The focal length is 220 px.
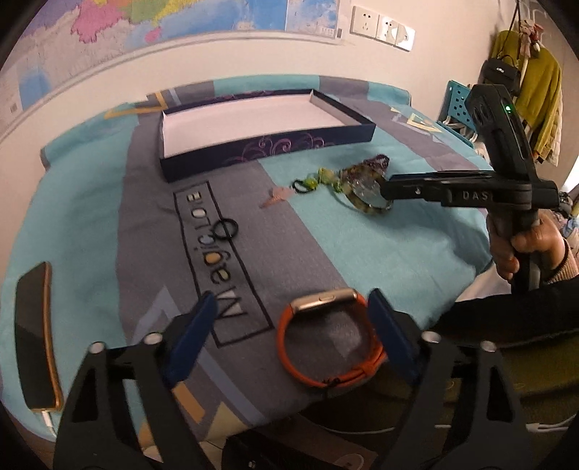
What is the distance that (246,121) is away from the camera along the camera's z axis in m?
0.314

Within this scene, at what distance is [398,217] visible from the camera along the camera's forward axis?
0.210m

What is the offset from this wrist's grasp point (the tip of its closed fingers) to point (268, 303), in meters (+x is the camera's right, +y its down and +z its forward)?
(-0.015, 0.013, 0.013)

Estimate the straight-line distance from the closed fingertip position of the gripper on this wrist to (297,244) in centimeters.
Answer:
5.3

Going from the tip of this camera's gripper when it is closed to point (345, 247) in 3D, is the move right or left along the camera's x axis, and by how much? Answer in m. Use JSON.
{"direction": "right", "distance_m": 0.044}

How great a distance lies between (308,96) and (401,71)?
0.419m

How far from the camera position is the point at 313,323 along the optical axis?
13.7 centimetres

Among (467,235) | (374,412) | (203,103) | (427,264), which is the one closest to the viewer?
(374,412)

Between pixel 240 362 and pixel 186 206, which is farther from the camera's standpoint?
pixel 186 206

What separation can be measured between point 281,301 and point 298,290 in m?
0.015

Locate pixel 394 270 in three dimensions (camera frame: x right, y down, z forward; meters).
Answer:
(0.085, 0.031, 0.169)

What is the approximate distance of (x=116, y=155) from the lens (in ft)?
0.809

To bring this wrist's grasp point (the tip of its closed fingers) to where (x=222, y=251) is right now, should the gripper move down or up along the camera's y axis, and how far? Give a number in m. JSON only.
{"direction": "up", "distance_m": 0.020}

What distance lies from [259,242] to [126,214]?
0.142 metres

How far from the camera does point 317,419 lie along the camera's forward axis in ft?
0.323

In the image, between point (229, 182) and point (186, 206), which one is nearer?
point (186, 206)

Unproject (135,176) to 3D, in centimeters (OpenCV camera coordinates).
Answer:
(-18.8, -6.8, 21.4)

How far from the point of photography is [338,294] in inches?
5.01

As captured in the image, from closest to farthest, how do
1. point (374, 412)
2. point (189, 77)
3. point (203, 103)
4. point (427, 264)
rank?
point (374, 412) → point (427, 264) → point (203, 103) → point (189, 77)

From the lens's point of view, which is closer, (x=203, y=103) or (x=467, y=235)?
(x=467, y=235)

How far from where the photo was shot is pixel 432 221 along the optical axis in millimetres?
212

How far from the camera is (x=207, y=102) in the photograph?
1.039 feet

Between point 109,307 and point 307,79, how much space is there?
0.560 meters

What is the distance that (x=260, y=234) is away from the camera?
18.0 cm

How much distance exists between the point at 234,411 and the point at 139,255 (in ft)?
0.452

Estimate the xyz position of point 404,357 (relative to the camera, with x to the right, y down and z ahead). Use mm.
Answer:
(41, 45, 64)

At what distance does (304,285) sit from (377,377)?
0.084 meters
